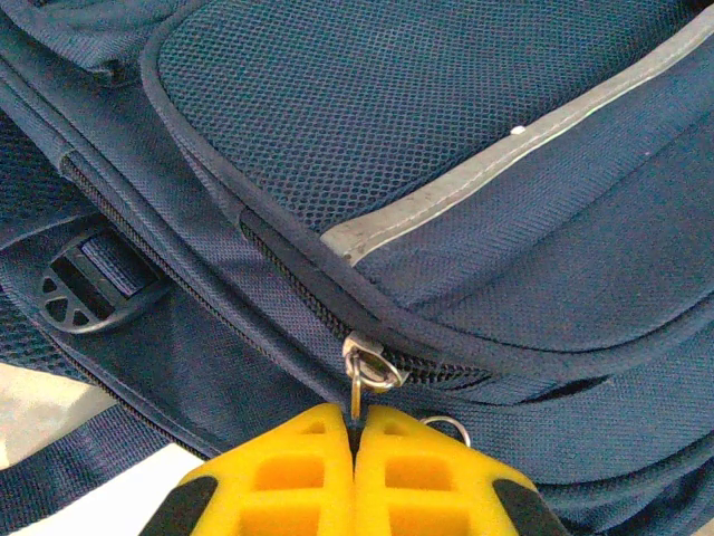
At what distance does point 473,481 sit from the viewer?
0.207 ft

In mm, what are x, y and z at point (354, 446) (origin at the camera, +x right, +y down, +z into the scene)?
(1, 30, 75)

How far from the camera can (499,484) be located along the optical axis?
62 millimetres

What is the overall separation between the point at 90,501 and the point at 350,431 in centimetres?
13.8

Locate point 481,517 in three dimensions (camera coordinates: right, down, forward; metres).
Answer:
(0.017, 0.032, 0.056)

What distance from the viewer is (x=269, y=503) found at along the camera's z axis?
0.06 m

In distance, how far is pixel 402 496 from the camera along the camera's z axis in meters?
0.06

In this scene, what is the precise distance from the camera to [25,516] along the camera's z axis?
0.15 metres

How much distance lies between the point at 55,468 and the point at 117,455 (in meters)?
0.02

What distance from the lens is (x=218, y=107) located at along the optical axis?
10.8 centimetres

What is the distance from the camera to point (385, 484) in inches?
2.50

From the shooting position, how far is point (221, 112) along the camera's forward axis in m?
0.11

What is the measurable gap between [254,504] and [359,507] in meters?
0.01

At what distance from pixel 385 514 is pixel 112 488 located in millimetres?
152

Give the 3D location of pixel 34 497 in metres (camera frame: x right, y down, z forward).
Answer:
(-0.113, 0.081, 0.155)

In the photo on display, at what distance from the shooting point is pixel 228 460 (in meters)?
0.07
